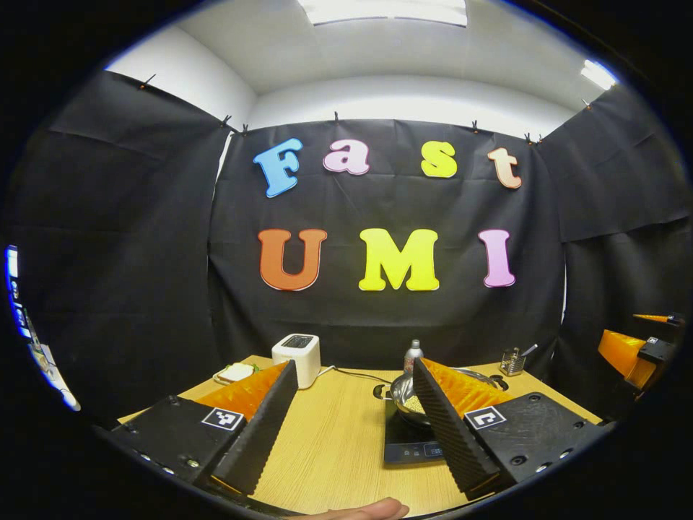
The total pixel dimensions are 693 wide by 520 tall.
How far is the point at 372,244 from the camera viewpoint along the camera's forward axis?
0.995m

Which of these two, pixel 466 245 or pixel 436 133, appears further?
pixel 436 133

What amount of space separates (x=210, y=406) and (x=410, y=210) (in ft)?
3.477

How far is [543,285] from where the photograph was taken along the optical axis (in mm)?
816

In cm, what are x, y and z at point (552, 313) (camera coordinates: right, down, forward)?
(101.0, 29.5, 76.7)

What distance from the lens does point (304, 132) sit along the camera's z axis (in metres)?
1.131

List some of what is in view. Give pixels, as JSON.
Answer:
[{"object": "cable", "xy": [362, 373]}, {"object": "white toaster", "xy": [296, 356]}, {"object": "cooktop", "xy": [411, 444]}, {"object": "wooden table", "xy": [340, 441]}, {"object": "pot", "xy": [405, 399]}]

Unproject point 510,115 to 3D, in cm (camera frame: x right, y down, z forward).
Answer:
(132.0, -137.3, 116.0)

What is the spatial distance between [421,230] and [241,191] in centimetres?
92.0

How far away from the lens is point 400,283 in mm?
948

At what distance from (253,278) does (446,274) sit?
852mm

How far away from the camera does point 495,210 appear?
942 mm

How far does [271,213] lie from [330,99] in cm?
116.4

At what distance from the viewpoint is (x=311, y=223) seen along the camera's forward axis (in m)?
1.025

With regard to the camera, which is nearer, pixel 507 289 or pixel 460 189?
pixel 507 289

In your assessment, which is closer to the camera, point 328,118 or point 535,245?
point 535,245

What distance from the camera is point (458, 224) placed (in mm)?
964

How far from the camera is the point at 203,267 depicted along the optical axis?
36.67 inches
